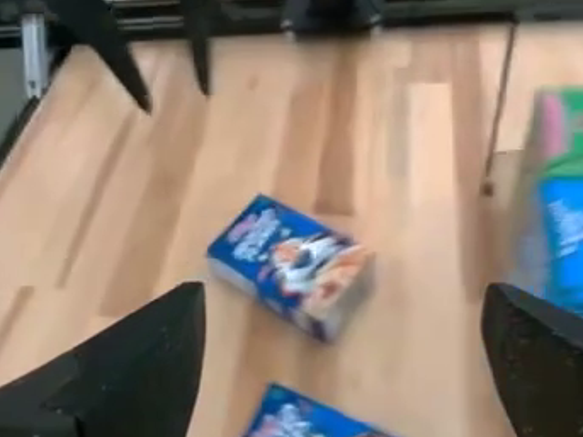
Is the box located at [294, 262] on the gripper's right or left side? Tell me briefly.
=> Should be left.
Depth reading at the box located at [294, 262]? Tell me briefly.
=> 43.3 centimeters from the camera.
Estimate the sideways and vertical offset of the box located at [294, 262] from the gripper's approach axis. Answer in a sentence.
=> You'd move 1.3 centimeters to the left and 13.4 centimeters down.
